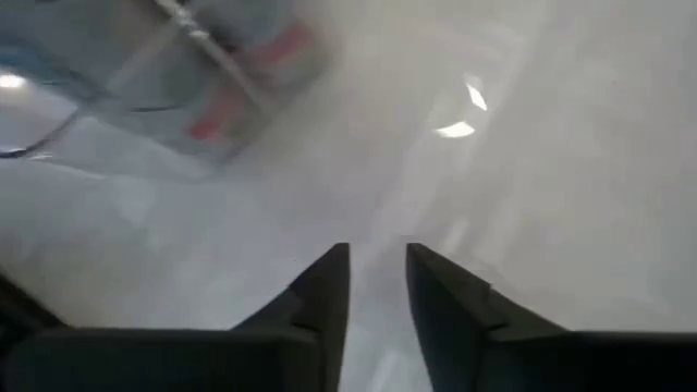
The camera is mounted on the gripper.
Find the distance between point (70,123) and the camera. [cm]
roughly 24.4 cm
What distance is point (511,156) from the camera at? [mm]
roughly 200 mm
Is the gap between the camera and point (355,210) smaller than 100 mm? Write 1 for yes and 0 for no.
0
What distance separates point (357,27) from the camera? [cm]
roughly 22.5 cm
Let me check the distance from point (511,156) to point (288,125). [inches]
roughly 5.3 in
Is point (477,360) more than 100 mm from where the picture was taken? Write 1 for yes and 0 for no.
0
